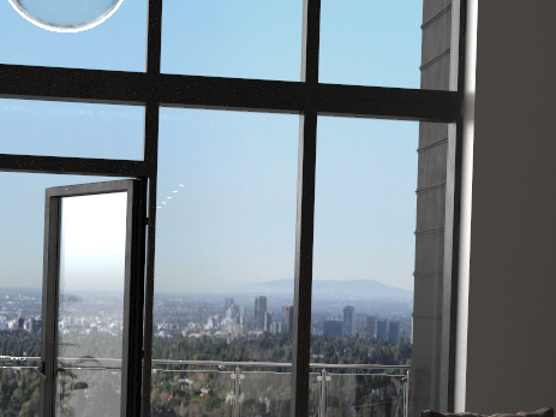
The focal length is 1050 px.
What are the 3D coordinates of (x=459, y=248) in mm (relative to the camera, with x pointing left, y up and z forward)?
(-994, -224, 5861)

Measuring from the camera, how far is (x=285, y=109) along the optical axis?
226 inches

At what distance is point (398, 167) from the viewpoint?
5951mm

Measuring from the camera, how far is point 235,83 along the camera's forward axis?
224 inches

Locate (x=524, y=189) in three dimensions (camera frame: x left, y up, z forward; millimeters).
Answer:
(-1323, 96, 5799)

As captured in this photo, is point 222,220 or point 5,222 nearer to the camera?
point 222,220

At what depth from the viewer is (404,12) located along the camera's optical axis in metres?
6.03

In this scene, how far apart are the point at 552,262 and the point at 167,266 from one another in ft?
6.85

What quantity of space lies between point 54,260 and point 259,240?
50.7 inches

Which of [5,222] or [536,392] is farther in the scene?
[5,222]

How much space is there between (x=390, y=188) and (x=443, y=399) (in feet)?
3.98

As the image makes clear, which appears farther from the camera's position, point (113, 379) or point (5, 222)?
point (5, 222)

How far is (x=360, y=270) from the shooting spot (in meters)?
5.86

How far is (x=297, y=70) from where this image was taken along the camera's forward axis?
5.89 metres

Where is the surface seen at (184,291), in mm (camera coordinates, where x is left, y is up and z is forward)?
(507, -449, 5655)

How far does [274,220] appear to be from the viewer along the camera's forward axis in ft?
19.0

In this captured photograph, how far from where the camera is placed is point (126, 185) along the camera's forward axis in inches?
222

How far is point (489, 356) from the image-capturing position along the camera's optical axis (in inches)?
224

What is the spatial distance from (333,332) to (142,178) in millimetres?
1343

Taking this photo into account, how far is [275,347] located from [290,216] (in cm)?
72

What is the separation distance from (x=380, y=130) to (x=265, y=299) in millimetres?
1139
